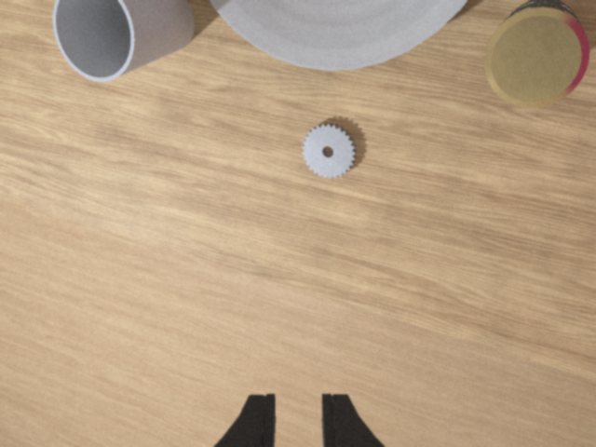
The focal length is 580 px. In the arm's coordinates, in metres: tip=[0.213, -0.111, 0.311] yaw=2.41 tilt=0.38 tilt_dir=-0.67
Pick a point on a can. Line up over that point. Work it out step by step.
Can: pixel (537, 54)
Spot straight below the gripper: (490, 77)
Offset right in the image ≈ 0.032 m
Offset up in the image ≈ 0.034 m
Image right, in the arm's axes = (cos(yaw), sin(yaw)) = (cos(2.41), sin(2.41)) = (-0.744, 0.668)
Image up, in the arm's axes = (-sin(yaw), cos(yaw)) = (-0.668, -0.744)
Move = offset right × image right + offset up × image up = 0.032 × (-0.744, 0.668) + 0.034 × (-0.668, -0.744) = (-0.047, -0.004) m
Goal = tip + move = (0.213, -0.111) + (-0.047, -0.004) = (0.166, -0.115) m
Distance to move = √((-0.047)² + (-0.004)²) = 0.047 m
Lined up before moving (within 0.02 m)? 0.047 ≥ 0.02, so no
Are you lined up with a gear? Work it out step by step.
Gear: pixel (339, 148)
Spot straight below the gripper: (490, 77)
Offset right in the image ≈ -0.118 m
Offset up in the image ≈ -0.067 m
Image right, in the arm's axes = (cos(yaw), sin(yaw)) = (cos(2.41), sin(2.41)) = (-0.744, 0.668)
Image up, in the arm's axes = (-sin(yaw), cos(yaw)) = (-0.668, -0.744)
Move = offset right × image right + offset up × image up = -0.118 × (-0.744, 0.668) + (-0.067) × (-0.668, -0.744) = (0.133, -0.029) m
Goal = tip + move = (0.213, -0.111) + (0.133, -0.029) = (0.346, -0.140) m
Distance to move = √(0.133² + (-0.029)²) = 0.136 m
Lined up (within 0.02 m)? 0.136 ≥ 0.02, so no
